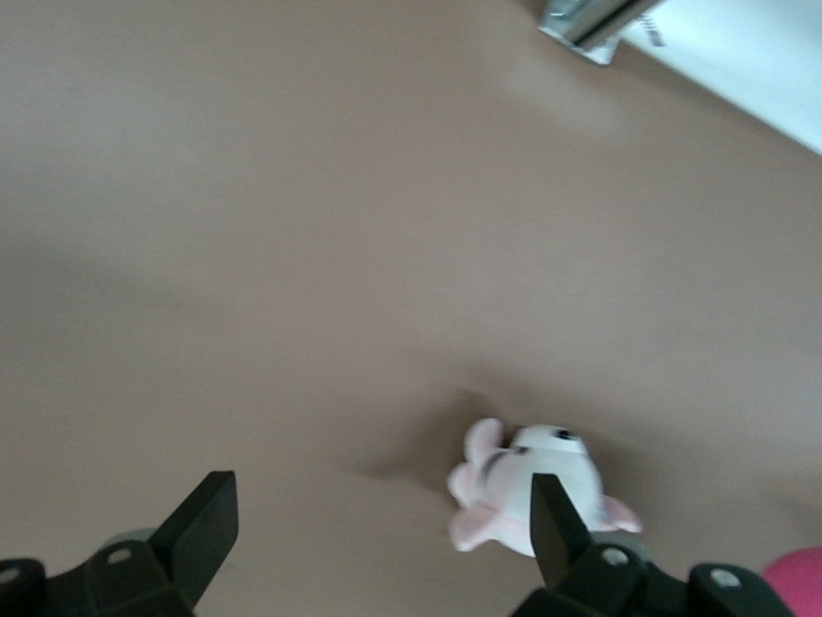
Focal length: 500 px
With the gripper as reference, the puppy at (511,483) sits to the right.
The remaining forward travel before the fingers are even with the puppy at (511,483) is 0.243 metres.
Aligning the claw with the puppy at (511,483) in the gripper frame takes 0.091 metres to the right and 0.101 metres down.
